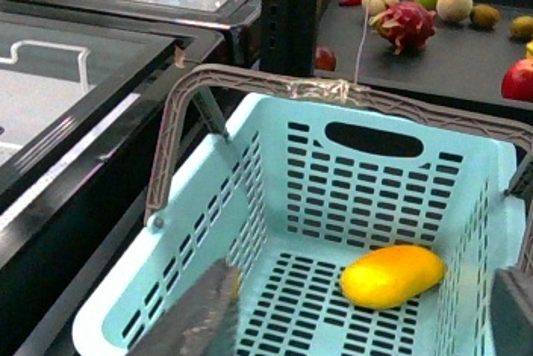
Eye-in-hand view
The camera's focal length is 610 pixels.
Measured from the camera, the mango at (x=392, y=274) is 65 centimetres away.
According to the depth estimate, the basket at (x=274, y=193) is 72 centimetres from the camera.
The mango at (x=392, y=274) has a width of 7 centimetres.
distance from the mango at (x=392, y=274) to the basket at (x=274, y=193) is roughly 17 centimetres
